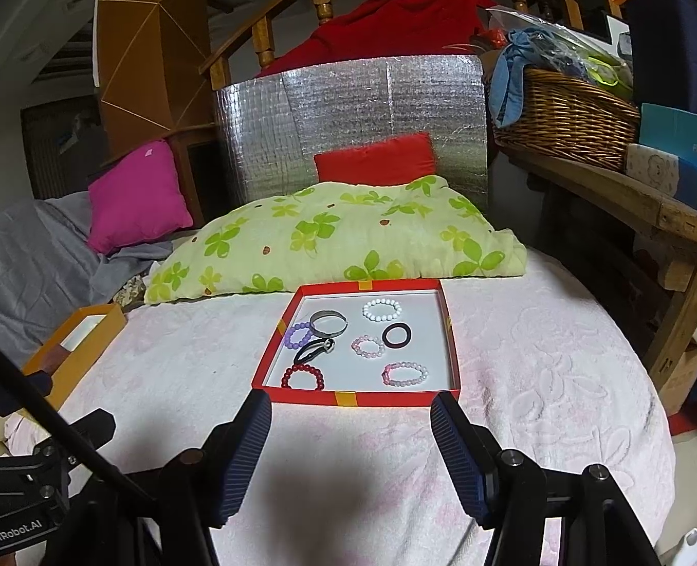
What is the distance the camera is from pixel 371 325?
51.0 centimetres

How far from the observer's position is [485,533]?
0.683ft

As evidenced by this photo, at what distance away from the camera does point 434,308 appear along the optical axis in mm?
533

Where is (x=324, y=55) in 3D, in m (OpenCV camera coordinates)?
(-0.086, -0.818, 0.916)

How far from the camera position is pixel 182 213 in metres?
0.914

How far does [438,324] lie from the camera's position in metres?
0.491

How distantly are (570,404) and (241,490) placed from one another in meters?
0.413

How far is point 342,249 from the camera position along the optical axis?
63.9 centimetres

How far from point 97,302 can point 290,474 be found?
30.83 inches

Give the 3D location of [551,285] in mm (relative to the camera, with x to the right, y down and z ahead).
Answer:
(427, -5, 570)

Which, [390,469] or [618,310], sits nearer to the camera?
[390,469]

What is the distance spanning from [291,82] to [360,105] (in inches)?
10.49

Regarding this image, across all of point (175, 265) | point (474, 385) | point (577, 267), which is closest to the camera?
point (474, 385)

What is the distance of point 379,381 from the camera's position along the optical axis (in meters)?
0.403

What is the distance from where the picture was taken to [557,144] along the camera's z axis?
1.888ft

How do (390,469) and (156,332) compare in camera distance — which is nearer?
(390,469)

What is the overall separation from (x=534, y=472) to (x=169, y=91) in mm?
1310

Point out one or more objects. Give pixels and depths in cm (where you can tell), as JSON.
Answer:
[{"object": "purple bead bracelet", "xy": [298, 335]}, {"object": "pink-white bracelet", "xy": [405, 373]}, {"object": "green clover-print pillow", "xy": [338, 237], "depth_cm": 64.9}, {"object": "silver bangle", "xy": [328, 323]}, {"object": "dark red bead bracelet", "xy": [303, 377]}, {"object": "white bead bracelet", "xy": [383, 309]}]
